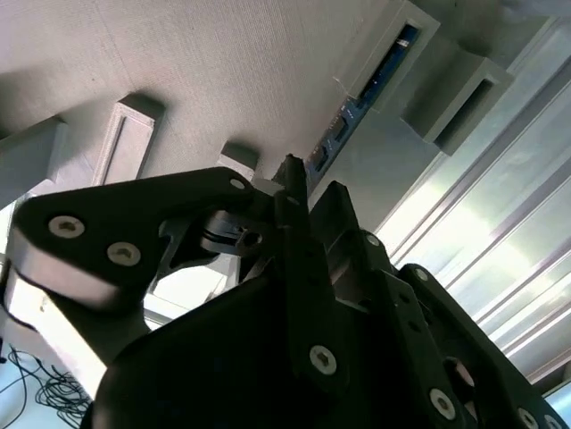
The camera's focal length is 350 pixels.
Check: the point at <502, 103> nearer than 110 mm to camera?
No.
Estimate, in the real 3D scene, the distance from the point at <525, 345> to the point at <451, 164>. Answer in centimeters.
Around 16.0 cm.
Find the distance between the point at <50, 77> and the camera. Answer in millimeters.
Around 151 mm.
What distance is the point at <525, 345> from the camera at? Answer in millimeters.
Around 243 mm.
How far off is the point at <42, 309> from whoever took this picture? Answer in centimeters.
Around 6.9 cm.
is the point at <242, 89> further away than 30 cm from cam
No.
